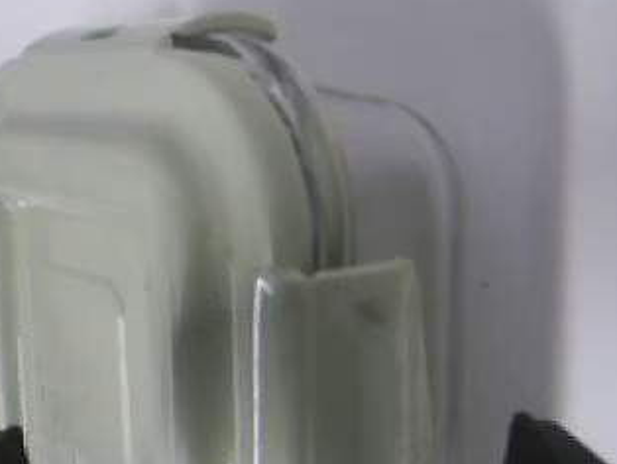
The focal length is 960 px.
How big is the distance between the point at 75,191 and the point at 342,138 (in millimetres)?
60

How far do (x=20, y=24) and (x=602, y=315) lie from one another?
8.65 inches

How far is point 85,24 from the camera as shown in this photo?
0.275 meters

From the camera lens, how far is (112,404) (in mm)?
160

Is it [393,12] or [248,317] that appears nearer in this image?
[248,317]

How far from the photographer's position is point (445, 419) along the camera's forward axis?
0.184 meters

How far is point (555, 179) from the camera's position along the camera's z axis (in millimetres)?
160

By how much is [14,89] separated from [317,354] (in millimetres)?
86

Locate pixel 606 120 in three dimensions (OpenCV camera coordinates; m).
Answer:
(0.046, -0.017, 0.153)

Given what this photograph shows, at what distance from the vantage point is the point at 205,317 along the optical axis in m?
0.137

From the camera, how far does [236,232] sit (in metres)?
0.133

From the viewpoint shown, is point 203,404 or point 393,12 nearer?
point 203,404

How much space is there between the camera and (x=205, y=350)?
0.138m

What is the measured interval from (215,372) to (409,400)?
30 mm

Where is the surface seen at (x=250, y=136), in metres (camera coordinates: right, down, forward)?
(-0.008, -0.013, 0.133)

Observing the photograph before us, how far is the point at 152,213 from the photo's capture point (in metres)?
0.143

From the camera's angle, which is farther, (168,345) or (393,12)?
(393,12)

